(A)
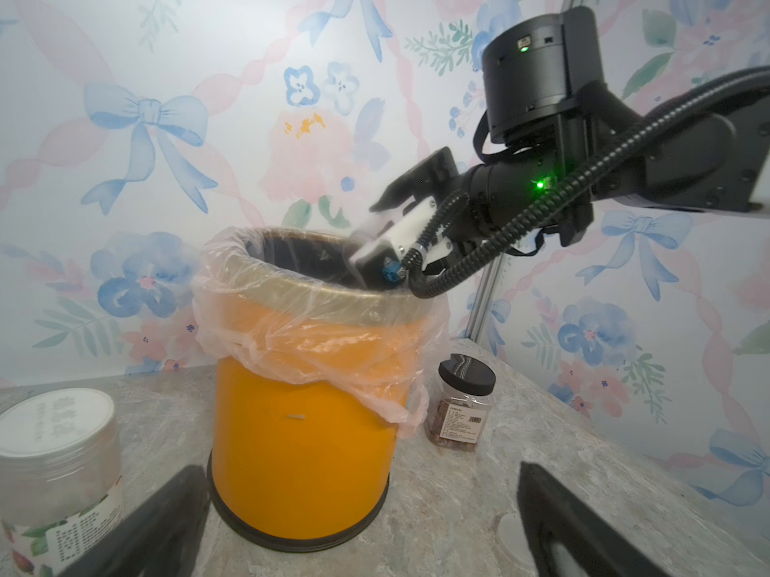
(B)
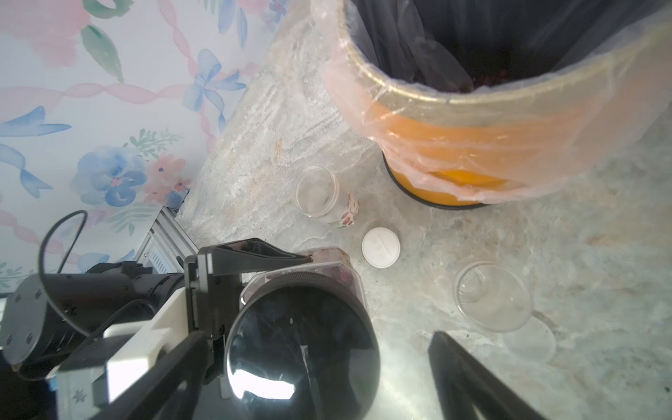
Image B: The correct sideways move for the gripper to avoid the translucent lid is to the left.
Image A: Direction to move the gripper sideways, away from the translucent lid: right.
